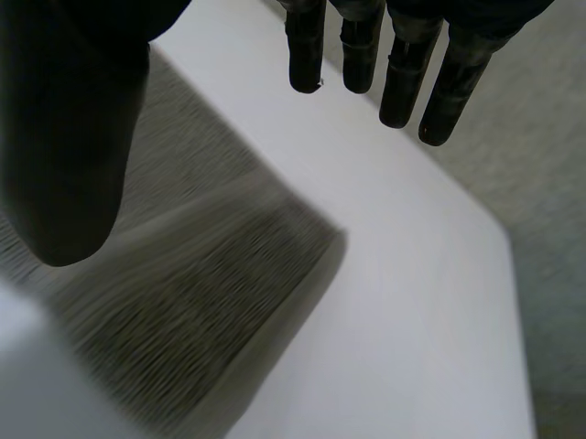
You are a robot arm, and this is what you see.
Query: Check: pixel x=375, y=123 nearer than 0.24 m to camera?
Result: No
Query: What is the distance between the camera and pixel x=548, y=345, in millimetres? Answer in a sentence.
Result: The distance from the camera to pixel x=548, y=345 is 684 mm.
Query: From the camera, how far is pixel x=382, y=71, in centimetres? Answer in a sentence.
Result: The estimated depth of pixel x=382, y=71 from the camera is 60.8 cm.
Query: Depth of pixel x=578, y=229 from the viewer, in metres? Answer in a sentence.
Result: Pixel x=578, y=229 appears at a camera distance of 0.580 m.
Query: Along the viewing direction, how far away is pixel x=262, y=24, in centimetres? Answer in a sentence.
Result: The z-distance from the camera to pixel x=262, y=24 is 58.8 cm.
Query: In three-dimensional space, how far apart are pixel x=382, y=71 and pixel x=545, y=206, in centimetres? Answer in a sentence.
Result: The 3D distance between pixel x=382, y=71 and pixel x=545, y=206 comes to 34.9 cm.
